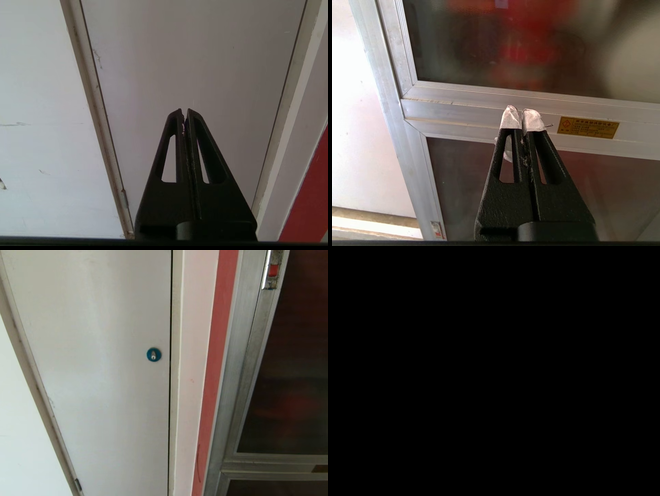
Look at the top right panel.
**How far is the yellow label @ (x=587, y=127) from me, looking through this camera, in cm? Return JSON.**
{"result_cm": 35.0}

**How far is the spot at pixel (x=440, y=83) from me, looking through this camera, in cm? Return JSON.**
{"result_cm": 34.6}

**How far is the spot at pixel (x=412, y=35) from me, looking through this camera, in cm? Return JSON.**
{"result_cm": 30.9}

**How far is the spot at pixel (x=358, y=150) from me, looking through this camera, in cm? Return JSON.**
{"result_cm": 78.7}

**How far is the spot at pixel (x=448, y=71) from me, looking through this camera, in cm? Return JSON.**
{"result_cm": 33.4}

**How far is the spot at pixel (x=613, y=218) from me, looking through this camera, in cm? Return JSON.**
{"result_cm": 48.1}

